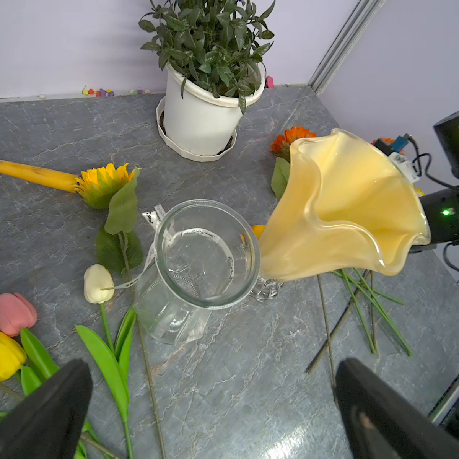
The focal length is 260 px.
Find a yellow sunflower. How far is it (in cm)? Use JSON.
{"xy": [99, 182], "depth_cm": 34.7}
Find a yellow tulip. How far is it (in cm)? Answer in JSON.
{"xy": [0, 354], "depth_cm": 26.0}
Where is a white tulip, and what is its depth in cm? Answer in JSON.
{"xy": [96, 278], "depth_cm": 31.8}
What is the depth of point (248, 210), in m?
0.48
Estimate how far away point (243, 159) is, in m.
0.54
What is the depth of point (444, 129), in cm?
25.1
